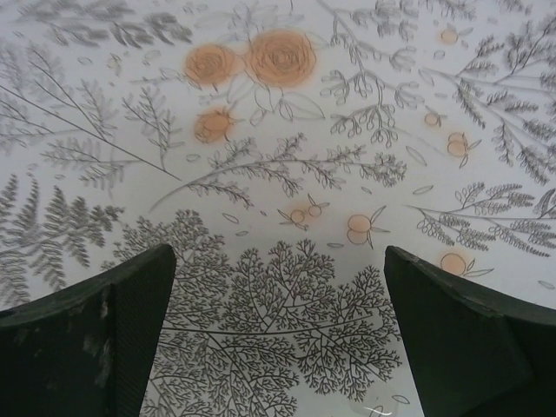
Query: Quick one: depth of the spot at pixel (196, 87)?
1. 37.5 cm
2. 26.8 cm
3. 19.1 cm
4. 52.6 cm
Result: 3
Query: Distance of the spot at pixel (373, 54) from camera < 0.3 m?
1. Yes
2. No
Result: 1
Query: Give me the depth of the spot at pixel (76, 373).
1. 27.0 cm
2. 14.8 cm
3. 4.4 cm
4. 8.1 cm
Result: 4
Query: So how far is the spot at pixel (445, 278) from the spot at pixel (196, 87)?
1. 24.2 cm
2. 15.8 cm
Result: 2
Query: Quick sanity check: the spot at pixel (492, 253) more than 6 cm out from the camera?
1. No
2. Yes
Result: 2
